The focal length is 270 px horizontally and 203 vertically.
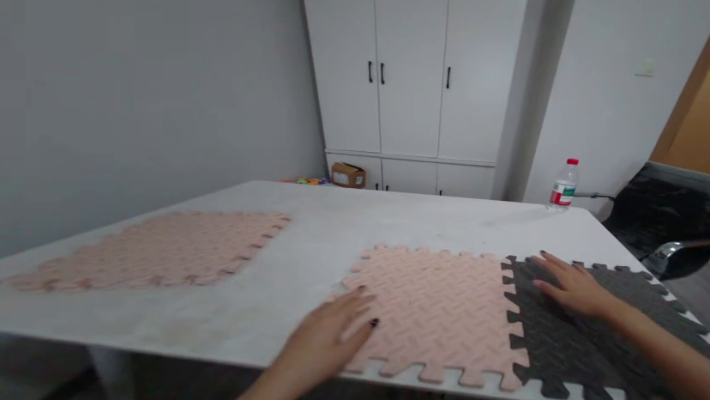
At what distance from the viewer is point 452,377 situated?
30.6cm

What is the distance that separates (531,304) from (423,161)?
142.9 centimetres

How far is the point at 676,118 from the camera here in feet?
2.887

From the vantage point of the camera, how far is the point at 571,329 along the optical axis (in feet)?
1.044

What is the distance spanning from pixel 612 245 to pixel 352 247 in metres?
0.618

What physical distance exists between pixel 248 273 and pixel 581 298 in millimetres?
562

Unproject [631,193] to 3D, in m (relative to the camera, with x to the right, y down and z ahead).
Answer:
(1.319, -0.036, 0.943)

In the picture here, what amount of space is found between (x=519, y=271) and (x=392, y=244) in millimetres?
289

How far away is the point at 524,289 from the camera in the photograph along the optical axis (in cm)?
40.8

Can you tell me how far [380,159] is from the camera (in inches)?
70.37

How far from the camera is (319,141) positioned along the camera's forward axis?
6.534 feet

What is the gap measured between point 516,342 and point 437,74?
155.4 centimetres

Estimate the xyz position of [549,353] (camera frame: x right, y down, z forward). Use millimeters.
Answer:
(244, 269, 295)

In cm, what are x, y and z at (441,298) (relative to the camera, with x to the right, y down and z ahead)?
(13.8, 21.6, 42.9)

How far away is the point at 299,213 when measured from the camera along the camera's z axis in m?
0.847

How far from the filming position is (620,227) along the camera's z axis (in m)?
1.001

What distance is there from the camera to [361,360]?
35.8 cm
